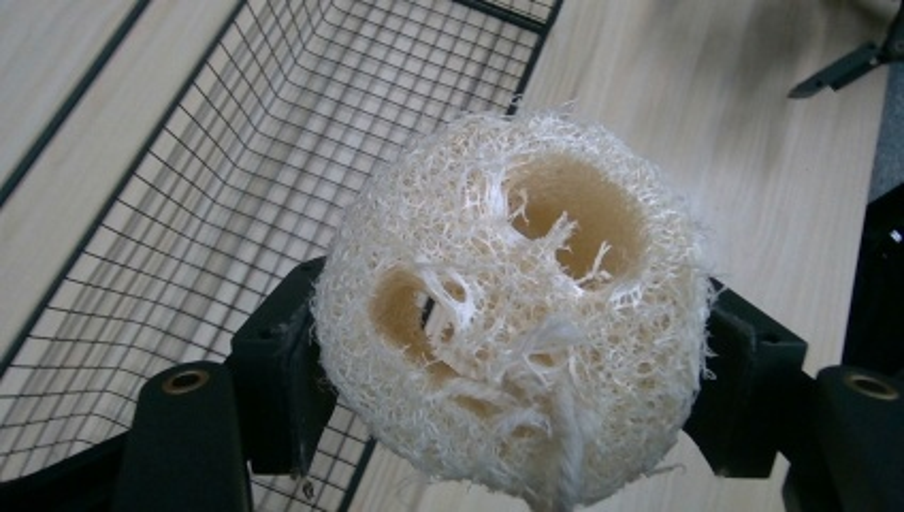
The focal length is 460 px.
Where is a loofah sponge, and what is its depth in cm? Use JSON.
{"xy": [512, 310], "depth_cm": 6.6}
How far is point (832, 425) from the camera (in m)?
0.058
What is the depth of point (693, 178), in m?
0.302
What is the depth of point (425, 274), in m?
0.067
